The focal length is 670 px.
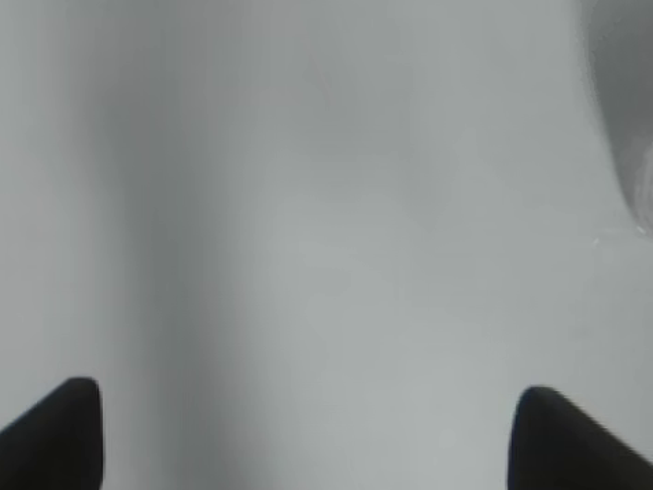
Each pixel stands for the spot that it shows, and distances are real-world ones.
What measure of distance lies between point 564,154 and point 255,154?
14.2 cm

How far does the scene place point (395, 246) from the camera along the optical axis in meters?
0.319

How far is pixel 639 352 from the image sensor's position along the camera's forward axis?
318mm

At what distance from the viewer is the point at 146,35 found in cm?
31.6

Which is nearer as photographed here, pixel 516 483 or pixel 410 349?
pixel 516 483

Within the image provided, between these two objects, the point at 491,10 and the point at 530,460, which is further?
the point at 491,10

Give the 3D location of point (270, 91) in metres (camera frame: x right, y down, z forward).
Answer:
(-0.026, -0.072, 0.316)

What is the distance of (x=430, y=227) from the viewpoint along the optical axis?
318 millimetres

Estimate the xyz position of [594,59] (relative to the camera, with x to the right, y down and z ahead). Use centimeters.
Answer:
(12.2, -8.4, 31.3)

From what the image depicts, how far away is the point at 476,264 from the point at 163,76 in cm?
17.2

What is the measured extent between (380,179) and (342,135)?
2.7cm

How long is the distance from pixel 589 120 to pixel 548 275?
7.3 cm

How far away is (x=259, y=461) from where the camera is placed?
32.4 centimetres

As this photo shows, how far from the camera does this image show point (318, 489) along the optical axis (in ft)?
1.063

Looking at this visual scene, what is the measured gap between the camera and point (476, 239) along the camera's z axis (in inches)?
12.51

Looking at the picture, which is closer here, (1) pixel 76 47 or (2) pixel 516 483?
(2) pixel 516 483

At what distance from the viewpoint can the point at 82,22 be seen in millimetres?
316

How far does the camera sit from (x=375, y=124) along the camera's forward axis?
0.316 metres

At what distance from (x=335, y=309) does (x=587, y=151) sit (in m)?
0.137

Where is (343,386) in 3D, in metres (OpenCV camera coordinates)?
(0.008, 0.067, 0.322)

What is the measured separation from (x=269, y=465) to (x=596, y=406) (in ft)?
0.507
